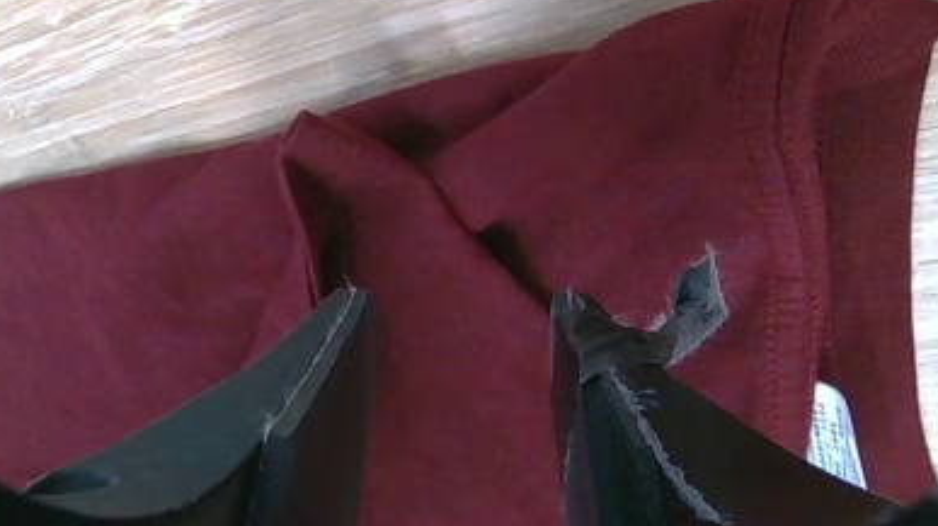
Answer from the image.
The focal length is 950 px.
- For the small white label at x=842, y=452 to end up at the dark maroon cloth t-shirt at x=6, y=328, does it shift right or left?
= left
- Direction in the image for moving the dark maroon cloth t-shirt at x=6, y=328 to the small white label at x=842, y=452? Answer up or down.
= down
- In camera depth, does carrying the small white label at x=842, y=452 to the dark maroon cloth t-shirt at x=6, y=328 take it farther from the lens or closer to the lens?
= farther
